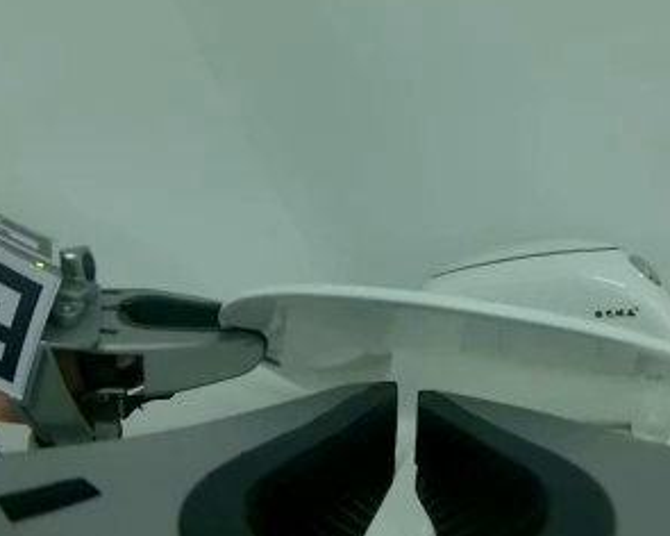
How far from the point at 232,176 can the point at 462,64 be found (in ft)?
1.83

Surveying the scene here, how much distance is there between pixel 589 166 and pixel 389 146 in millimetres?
369

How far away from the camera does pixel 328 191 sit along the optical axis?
2.553 feet

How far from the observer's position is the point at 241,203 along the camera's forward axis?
0.80m

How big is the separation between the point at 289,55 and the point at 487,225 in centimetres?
52.8

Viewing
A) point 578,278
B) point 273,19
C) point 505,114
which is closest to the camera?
point 578,278

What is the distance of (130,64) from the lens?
0.61m

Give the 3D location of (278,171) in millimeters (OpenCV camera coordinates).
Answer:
(-144, -233, 828)

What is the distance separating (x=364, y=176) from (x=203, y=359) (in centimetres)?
57.6

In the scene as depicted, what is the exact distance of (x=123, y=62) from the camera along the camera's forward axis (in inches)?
23.72

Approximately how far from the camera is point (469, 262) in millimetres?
386

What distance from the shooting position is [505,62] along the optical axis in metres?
0.42

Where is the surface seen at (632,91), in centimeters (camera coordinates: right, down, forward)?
(42.7, -25.5, 33.5)

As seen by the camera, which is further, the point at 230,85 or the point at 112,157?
the point at 230,85

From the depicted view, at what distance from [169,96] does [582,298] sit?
2.735 feet

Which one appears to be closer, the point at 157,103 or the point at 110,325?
the point at 110,325

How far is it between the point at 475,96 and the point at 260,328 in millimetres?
494

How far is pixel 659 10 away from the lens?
0.813 ft

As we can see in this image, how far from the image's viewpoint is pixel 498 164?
0.53 m

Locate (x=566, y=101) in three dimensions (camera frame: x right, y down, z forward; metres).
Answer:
(0.347, -0.255, 0.402)

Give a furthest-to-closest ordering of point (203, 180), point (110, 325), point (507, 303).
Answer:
1. point (203, 180)
2. point (507, 303)
3. point (110, 325)

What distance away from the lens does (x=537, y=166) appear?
0.49 m

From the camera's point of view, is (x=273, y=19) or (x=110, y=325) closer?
(x=110, y=325)
